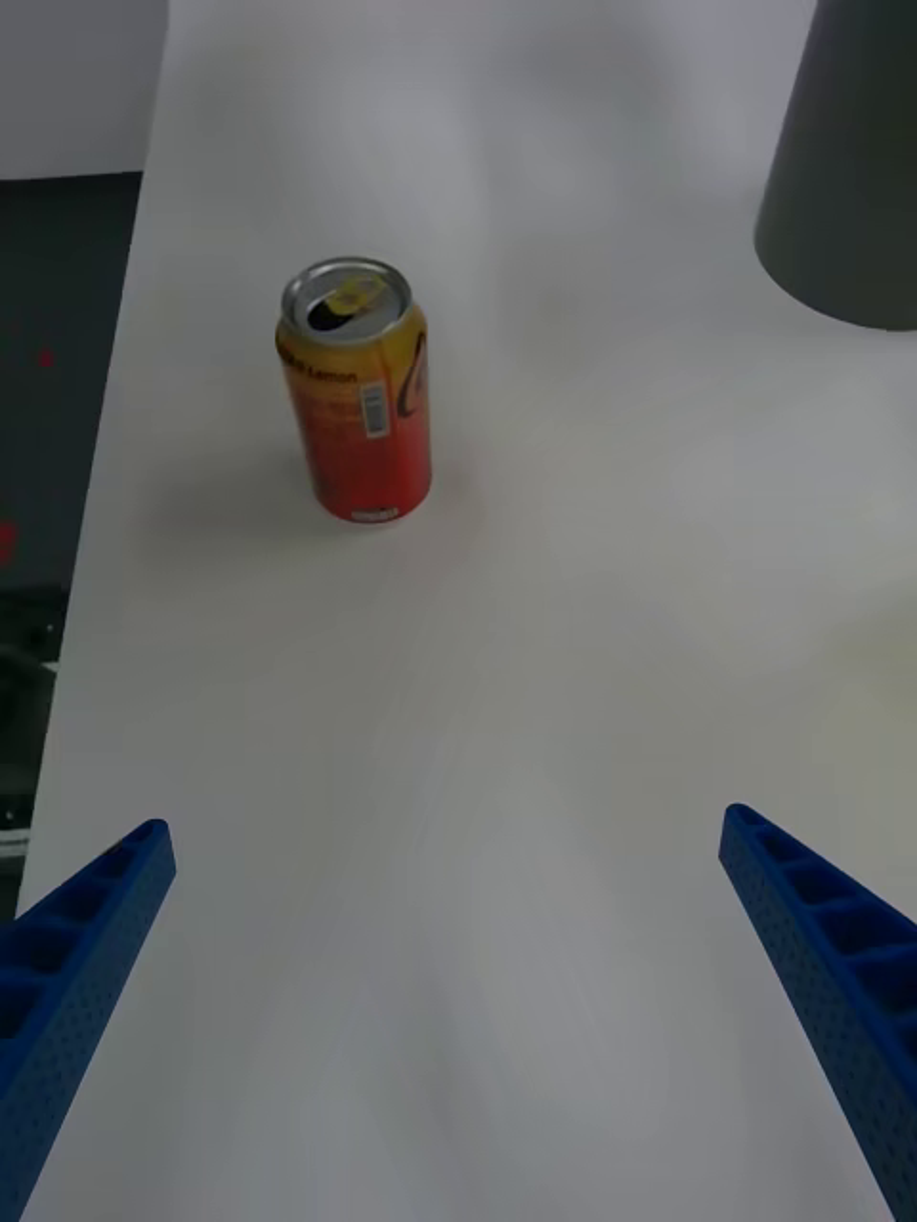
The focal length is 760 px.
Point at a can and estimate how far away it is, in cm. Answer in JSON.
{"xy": [354, 354], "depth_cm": 30.2}
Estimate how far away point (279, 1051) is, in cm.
28.2
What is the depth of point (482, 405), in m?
0.451
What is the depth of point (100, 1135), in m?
0.265
